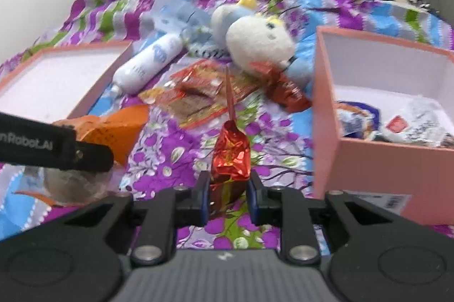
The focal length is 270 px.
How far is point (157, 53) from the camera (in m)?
0.533
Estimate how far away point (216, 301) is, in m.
0.041
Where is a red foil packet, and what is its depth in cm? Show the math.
Location: (278, 87)
Endpoints: (252, 63), (302, 110)
Span in pixels = √((302 - 252)² + (110 - 63)²) = 69 px
Actual span ≈ 11.7 cm
Depth = focal length · actual span / span in pixels = 270 · 11.7 / 69 = 45.8 cm
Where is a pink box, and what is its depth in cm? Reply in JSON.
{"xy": [432, 186], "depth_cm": 19.6}
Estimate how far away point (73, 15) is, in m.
0.925
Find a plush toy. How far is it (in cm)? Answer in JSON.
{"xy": [253, 37], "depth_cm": 44.6}
